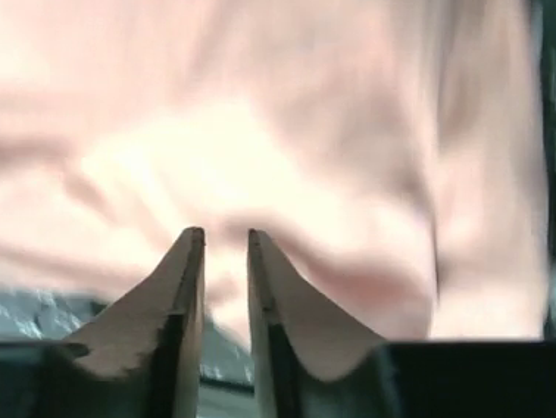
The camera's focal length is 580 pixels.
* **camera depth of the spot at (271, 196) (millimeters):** 255
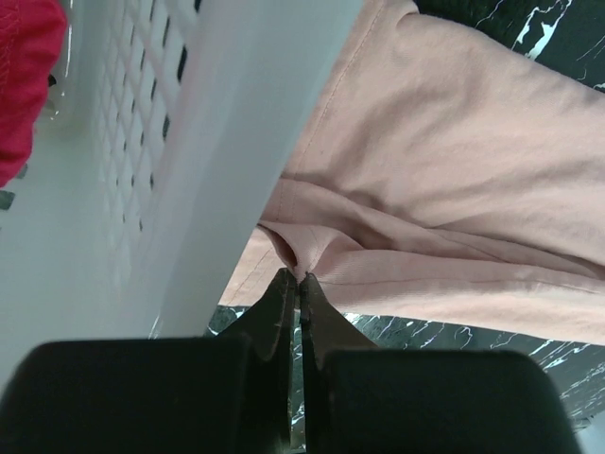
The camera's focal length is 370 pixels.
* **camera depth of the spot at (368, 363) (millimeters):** 33
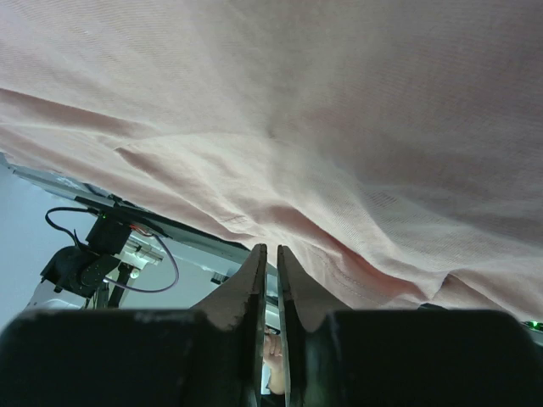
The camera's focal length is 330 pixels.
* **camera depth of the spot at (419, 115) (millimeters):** 67
